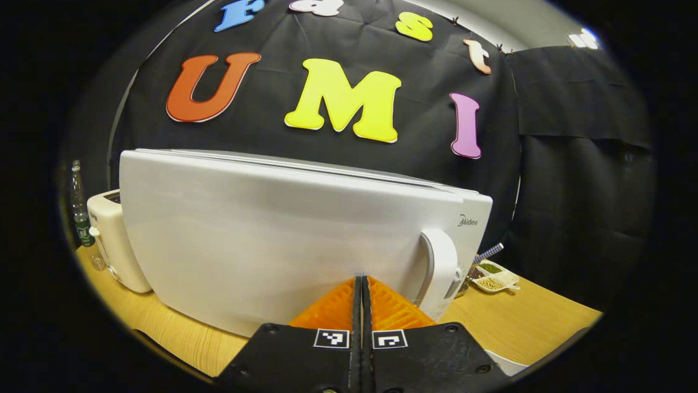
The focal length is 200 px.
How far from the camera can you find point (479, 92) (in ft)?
2.00

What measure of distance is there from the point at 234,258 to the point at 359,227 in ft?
0.33

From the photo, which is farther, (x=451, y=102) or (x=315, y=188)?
(x=451, y=102)

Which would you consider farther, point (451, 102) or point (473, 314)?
point (451, 102)

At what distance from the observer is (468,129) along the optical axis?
613mm

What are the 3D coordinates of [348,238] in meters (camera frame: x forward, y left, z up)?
(0.138, 0.001, -0.034)

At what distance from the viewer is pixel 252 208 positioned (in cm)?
12.3

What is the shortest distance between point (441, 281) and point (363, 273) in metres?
0.06

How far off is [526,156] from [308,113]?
0.96 metres

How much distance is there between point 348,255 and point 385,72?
687 millimetres

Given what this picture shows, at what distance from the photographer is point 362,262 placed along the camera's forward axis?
0.14m

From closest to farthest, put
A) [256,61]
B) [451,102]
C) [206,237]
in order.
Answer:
[206,237], [256,61], [451,102]

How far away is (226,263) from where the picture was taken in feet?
0.42

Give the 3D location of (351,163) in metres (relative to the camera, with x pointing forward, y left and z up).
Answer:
(0.564, -0.007, 0.109)

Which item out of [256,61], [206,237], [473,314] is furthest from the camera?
[256,61]

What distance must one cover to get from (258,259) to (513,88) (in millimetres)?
1289

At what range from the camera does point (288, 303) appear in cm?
14.2

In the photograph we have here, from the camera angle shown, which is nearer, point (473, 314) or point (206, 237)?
point (206, 237)

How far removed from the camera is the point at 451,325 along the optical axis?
0.06 meters

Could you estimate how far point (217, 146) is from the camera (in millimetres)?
452

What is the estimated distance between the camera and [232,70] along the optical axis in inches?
16.57

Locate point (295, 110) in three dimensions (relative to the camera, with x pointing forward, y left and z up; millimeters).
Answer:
(507, 157, 275)

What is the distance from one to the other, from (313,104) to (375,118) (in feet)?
0.64
